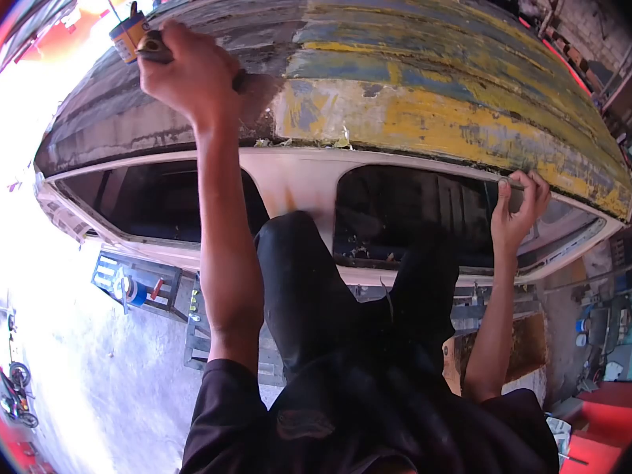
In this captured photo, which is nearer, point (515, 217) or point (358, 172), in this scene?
point (515, 217)

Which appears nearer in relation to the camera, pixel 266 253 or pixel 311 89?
pixel 311 89

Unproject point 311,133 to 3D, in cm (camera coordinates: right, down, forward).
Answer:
(-0.6, -13.3, 29.5)

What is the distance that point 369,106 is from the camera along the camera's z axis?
10.60 inches

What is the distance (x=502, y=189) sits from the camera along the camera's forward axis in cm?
28.2

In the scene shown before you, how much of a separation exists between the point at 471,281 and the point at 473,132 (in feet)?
2.621

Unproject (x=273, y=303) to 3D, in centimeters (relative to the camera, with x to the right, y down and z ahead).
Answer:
(-7.6, 11.6, 41.5)

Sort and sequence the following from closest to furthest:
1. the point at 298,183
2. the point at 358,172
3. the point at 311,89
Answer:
the point at 311,89
the point at 298,183
the point at 358,172

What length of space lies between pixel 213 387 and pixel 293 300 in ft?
0.703

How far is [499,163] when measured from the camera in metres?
0.272

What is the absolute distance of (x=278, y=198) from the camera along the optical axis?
437 mm

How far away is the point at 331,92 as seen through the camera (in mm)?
266

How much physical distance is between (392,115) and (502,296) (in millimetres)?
325

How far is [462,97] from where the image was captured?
24.4cm

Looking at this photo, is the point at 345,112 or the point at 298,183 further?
the point at 298,183

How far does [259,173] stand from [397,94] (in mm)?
237

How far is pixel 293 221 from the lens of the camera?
438 millimetres

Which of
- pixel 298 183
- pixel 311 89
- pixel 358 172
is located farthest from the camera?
pixel 358 172

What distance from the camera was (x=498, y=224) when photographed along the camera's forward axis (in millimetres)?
293

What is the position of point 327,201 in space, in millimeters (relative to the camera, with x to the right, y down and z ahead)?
(20, -63, 428)

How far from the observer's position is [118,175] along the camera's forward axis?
0.996 m

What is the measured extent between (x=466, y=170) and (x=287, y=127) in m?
0.252

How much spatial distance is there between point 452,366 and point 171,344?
7.689 feet
